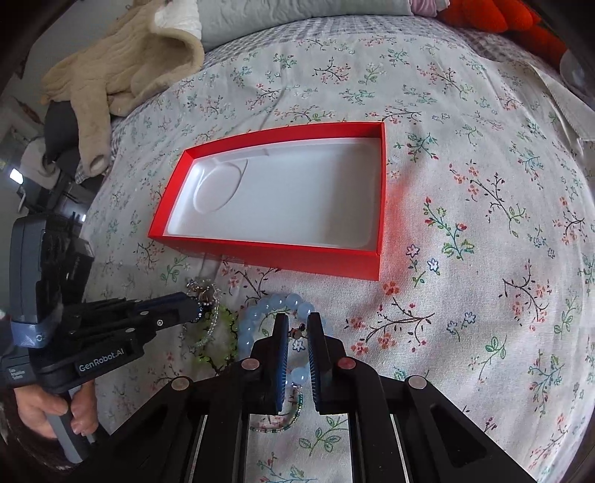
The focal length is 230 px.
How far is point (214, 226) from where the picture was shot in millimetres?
167

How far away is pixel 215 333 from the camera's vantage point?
0.571 ft

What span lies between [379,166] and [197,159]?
164 millimetres

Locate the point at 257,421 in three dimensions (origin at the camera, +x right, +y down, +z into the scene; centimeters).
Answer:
(-3.0, 12.0, 14.1)

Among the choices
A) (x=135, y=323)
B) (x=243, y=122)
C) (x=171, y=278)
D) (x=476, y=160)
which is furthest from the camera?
(x=243, y=122)

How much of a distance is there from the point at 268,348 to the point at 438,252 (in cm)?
12.8

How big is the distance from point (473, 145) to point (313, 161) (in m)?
0.16

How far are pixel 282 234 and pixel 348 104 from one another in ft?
0.64

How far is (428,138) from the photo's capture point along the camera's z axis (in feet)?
0.53

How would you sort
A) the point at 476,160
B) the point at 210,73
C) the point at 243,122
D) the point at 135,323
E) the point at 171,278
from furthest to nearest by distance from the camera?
the point at 210,73 → the point at 243,122 → the point at 171,278 → the point at 476,160 → the point at 135,323

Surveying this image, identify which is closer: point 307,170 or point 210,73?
point 307,170

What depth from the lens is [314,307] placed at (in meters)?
0.16

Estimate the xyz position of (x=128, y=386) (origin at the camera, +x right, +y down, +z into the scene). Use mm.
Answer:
(-207, 152, 190)

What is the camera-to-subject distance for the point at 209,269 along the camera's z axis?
20.3cm

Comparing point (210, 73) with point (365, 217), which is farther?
point (210, 73)

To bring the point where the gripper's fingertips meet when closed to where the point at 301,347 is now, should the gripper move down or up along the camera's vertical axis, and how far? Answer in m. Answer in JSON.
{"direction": "down", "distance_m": 0.024}

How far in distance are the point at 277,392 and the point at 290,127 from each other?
0.522ft

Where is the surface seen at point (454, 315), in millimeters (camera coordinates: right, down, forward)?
(105, 36, 126)

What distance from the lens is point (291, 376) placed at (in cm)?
14.2

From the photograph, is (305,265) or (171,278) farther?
(171,278)

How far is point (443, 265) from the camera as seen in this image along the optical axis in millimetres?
136

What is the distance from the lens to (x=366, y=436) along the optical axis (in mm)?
44

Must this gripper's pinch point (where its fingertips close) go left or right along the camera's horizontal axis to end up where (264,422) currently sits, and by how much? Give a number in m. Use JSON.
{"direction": "left", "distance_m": 0.026}

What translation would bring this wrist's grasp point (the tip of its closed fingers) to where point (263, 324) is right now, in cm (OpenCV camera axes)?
(-2.6, 1.0, 3.4)

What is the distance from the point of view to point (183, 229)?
0.18 metres

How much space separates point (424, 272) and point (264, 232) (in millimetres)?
111

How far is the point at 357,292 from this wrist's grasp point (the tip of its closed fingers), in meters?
0.05
